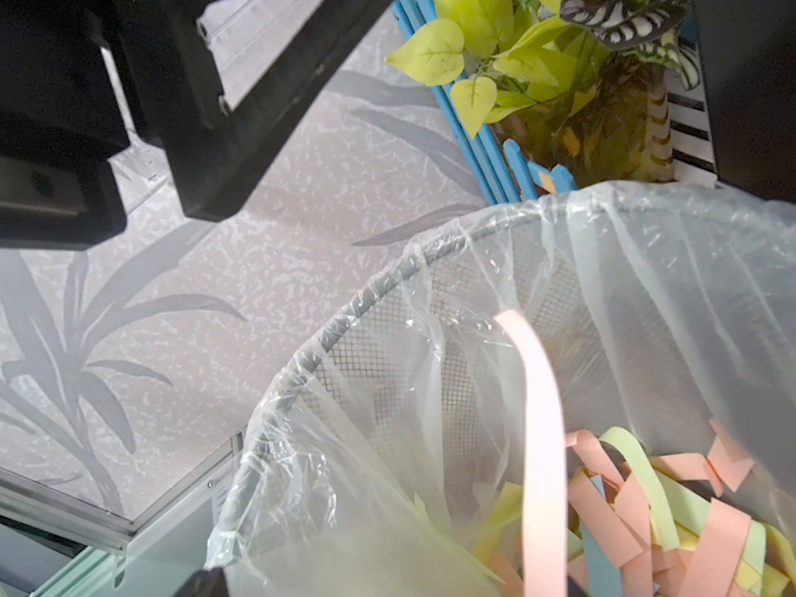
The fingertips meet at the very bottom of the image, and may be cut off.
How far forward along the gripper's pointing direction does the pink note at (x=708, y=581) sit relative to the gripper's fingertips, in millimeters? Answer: about 112 mm
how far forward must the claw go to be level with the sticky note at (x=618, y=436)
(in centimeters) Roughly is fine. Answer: about 17 cm
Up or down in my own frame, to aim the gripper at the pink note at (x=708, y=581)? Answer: down
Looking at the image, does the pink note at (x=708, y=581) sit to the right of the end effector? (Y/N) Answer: Y
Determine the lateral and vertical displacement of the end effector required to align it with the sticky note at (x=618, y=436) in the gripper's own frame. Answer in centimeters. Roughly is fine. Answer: 15 cm right, 11 cm down
